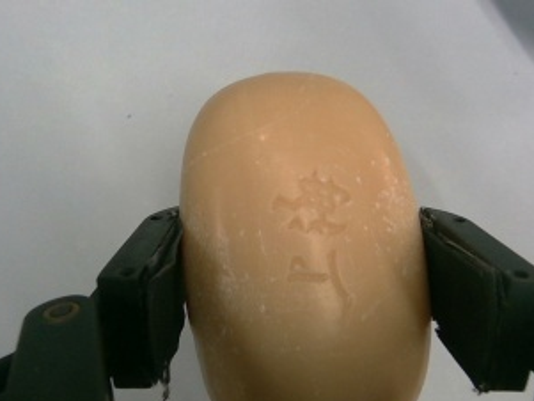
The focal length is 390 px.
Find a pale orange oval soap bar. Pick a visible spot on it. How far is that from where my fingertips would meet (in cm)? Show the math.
Where the fingertips would meet: at (301, 235), depth ~ 11.2 cm
Pale orange oval soap bar: at (306, 286), depth ~ 6.4 cm
Ahead = object depth - fingertip depth = 6.4 - 11.2 = -4.8 cm
Right of the fingertips ~ -0.3 cm
Down from the fingertips ~ 0.6 cm
Straight-line distance = sqrt(ahead**2 + right**2 + down**2) = sqrt((-4.8)**2 + (-0.3)**2 + 0.6**2) = 4.8 cm
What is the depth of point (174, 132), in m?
0.167
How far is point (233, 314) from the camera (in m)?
0.066
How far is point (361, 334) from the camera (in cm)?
6.6
